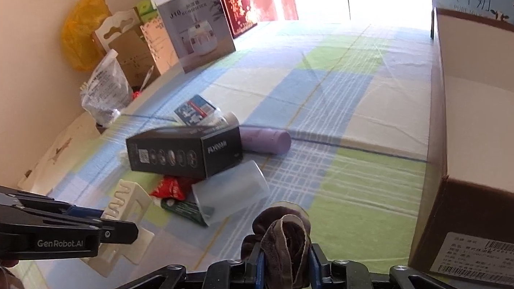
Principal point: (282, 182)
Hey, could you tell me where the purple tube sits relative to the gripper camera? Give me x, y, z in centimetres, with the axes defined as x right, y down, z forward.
[-3.6, -5.5, 31.9]

